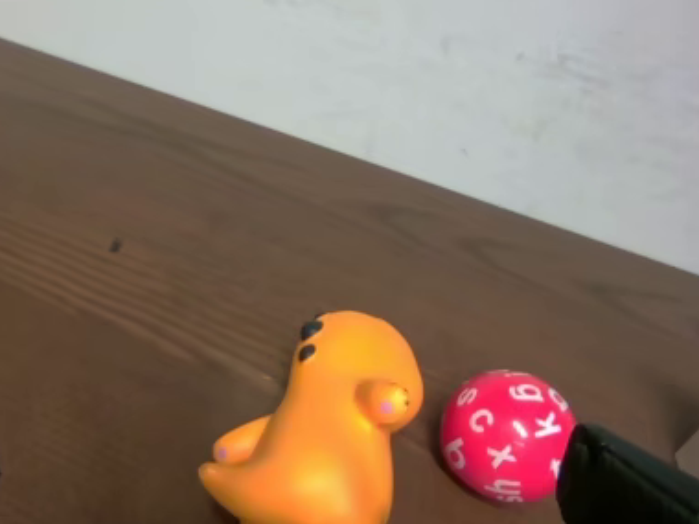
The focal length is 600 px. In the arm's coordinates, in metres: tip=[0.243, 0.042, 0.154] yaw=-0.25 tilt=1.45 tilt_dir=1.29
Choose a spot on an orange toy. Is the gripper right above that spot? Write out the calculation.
Orange toy: pixel (302, 473)
Going straight down, the gripper lands: below the picture
Offset right in the picture ≈ 0.039 m
Offset up in the picture ≈ 0.078 m
Picture right, in the arm's axes = (cos(yaw), sin(yaw)) = (cos(-0.25), sin(-0.25)) = (0.969, -0.247)
Picture up, in the arm's axes = (-sin(yaw), cos(yaw)) = (0.247, 0.969)
Move = offset right · picture right + offset up · picture up = 0.039 · (0.969, -0.247) + 0.078 · (0.247, 0.969) = (0.057, 0.066) m
Goal = tip + move = (0.243, 0.042) + (0.057, 0.066) = (0.300, 0.108) m
Distance to move = √(0.057² + 0.066²) = 0.087 m
Lined up (within 0.02 m)? 0.087 ≥ 0.02, so no
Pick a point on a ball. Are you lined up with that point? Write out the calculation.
Ball: pixel (510, 421)
Going straight down, the gripper lands: below the picture
Offset right in the picture ≈ 0.145 m
Offset up in the picture ≈ 0.130 m
Picture right, in the arm's axes = (cos(yaw), sin(yaw)) = (cos(-0.25), sin(-0.25)) = (0.969, -0.247)
Picture up, in the arm's axes = (-sin(yaw), cos(yaw)) = (0.247, 0.969)
Move = offset right · picture right + offset up · picture up = 0.145 · (0.969, -0.247) + 0.130 · (0.247, 0.969) = (0.173, 0.090) m
Goal = tip + move = (0.243, 0.042) + (0.173, 0.090) = (0.416, 0.132) m
Distance to move = √(0.173² + 0.090²) = 0.195 m
Lined up (within 0.02 m)? 0.195 ≥ 0.02, so no
